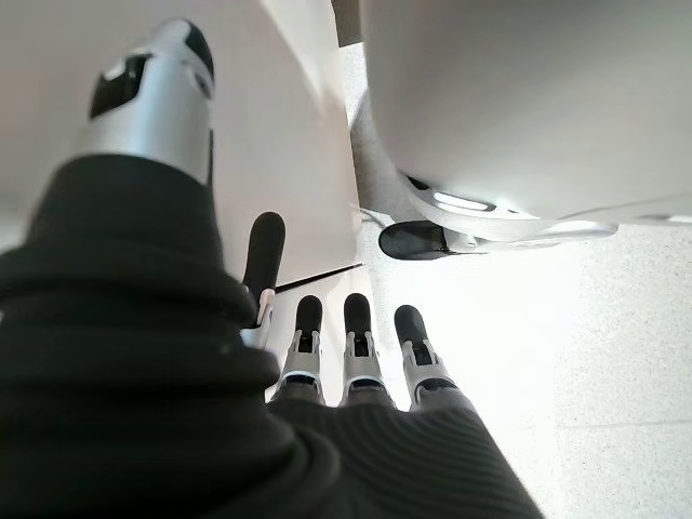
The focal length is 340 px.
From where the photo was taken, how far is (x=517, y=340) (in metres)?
0.527

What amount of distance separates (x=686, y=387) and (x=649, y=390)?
0.154 ft

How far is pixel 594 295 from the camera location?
50.8cm

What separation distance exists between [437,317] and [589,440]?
27.5 cm

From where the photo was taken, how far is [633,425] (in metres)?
0.503

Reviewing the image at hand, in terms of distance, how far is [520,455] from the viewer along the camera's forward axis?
53.5cm

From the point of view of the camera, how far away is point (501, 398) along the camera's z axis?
1.755 feet

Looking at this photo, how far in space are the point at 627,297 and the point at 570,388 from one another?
15.6 cm

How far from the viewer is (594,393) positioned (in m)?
0.511

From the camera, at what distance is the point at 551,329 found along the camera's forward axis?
1.702 feet

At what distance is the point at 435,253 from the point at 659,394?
36.5 centimetres

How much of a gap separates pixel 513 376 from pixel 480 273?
165mm

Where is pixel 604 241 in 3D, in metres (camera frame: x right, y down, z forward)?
(0.409, 0.002, 0.505)

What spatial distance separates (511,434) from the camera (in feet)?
1.756

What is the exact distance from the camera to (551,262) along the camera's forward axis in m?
0.518

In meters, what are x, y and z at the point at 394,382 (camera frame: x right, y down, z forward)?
(0.116, 0.232, 0.559)

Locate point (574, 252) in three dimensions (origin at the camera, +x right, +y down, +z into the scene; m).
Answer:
(0.371, 0.018, 0.512)

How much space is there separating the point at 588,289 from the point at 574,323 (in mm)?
55
